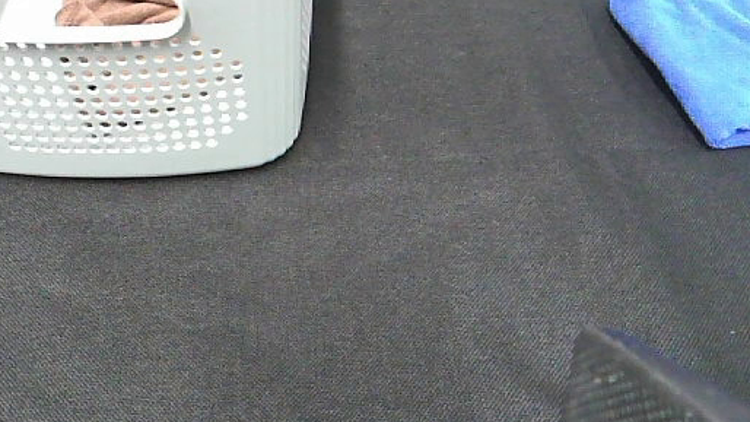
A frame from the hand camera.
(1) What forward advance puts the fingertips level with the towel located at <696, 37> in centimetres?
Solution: 35.9 cm
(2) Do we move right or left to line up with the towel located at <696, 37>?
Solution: right
